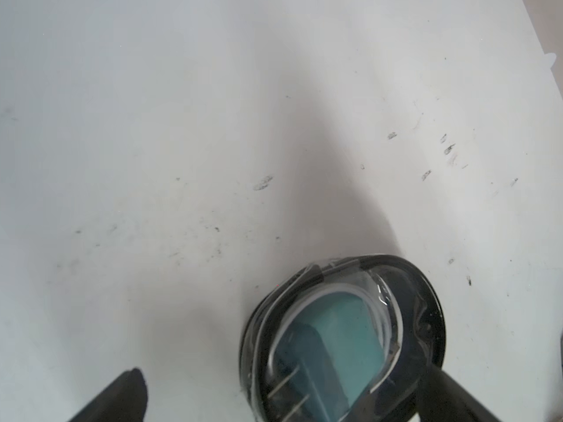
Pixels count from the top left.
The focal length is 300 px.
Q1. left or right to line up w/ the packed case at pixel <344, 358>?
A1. For the packed case at pixel <344, 358>, it's right.

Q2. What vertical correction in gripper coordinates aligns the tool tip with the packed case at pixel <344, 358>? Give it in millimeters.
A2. Move 27 mm down.

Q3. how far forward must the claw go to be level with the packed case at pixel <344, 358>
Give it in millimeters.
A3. 30 mm more.

